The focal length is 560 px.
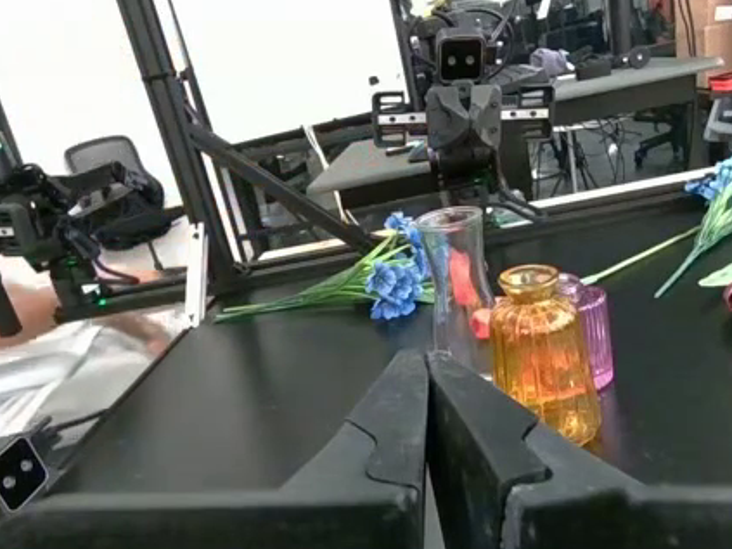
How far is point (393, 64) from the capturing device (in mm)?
3157

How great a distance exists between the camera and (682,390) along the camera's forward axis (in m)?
0.375

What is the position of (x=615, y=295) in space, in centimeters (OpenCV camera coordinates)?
(23.7, 2.0, 52.8)

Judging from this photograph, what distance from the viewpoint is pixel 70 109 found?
3.264m

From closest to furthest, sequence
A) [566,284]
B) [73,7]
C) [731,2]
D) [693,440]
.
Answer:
[693,440] < [566,284] < [731,2] < [73,7]

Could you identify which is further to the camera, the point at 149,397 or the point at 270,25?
the point at 270,25

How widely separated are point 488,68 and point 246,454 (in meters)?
0.438

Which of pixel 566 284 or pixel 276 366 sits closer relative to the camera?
pixel 566 284

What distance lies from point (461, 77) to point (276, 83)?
2.902 metres

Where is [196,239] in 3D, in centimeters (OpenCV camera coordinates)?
(-23.0, -4.7, 77.1)

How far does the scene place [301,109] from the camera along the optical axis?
330.6cm

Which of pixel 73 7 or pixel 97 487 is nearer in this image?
pixel 97 487

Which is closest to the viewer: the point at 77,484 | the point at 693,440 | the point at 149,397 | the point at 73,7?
the point at 693,440

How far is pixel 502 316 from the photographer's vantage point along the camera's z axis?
330mm

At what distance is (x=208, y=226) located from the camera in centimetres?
77.9

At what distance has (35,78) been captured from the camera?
3070 millimetres

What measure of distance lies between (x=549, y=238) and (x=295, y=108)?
2.828 metres

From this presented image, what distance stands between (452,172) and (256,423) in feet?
1.359

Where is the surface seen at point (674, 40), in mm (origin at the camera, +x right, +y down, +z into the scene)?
(1297, -983, 2324)

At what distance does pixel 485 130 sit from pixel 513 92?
0.059 m

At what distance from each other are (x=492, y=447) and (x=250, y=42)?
3.451 metres

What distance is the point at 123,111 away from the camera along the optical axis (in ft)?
11.461

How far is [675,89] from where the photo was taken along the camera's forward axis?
99.1 cm
